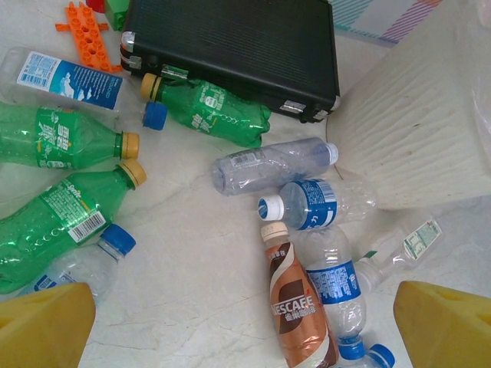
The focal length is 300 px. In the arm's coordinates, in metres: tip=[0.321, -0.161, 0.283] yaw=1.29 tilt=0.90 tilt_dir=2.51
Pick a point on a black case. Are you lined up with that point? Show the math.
Black case: pixel (230, 38)
Spot straight below the gripper: (145, 301)
Gap right in the picture ≈ 0.064 m
Gap up in the picture ≈ 0.315 m
Picture right, in the arm's axes = (cos(yaw), sin(yaw)) = (cos(1.29), sin(1.29)) = (0.277, 0.961)
Picture up, in the arm's axes = (-sin(yaw), cos(yaw)) = (-0.961, 0.277)
Move = gap right · picture right + gap up · picture up = 0.064 · (0.277, 0.961) + 0.315 · (-0.961, 0.277) = (-0.285, 0.149) m
New position = tip + move = (0.321, -0.161) + (-0.285, 0.149) = (0.036, -0.012) m
Length of the move = √((-0.285)² + 0.149²) = 0.322 m
Lined up (within 0.02 m)? 0.322 ≥ 0.02, so no
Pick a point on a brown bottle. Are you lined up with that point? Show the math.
Brown bottle: pixel (298, 310)
Spot straight below the gripper: (145, 301)
Gap right in the picture ≈ 0.152 m
Gap up in the picture ≈ -0.010 m
Picture right, in the arm's axes = (cos(yaw), sin(yaw)) = (cos(1.29), sin(1.29)) = (0.277, 0.961)
Picture up, in the arm's axes = (-sin(yaw), cos(yaw)) = (-0.961, 0.277)
Move = gap right · picture right + gap up · picture up = 0.152 · (0.277, 0.961) + (-0.010) · (-0.961, 0.277) = (0.052, 0.143) m
New position = tip + move = (0.321, -0.161) + (0.052, 0.143) = (0.373, -0.018) m
Length of the move = √(0.052² + 0.143²) = 0.152 m
Lined up (within 0.02 m)? 0.152 ≥ 0.02, so no
